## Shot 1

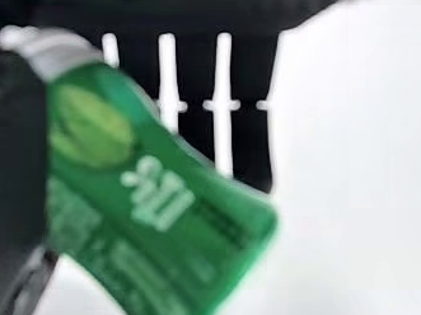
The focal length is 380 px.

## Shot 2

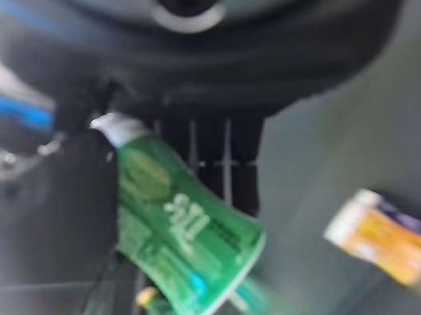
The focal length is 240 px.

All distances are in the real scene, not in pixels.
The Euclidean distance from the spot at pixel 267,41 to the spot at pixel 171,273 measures seven centimetres.
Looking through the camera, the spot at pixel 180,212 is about seven centimetres away.
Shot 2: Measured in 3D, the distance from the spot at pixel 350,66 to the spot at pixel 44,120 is eight centimetres.
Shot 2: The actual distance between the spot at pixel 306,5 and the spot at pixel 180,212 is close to six centimetres.
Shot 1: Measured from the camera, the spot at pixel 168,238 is eight centimetres away.
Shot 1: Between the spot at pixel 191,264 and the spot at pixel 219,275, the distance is one centimetre.
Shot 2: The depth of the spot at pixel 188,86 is six centimetres.
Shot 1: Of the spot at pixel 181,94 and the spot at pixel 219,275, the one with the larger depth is the spot at pixel 181,94.
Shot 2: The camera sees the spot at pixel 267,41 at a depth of six centimetres.
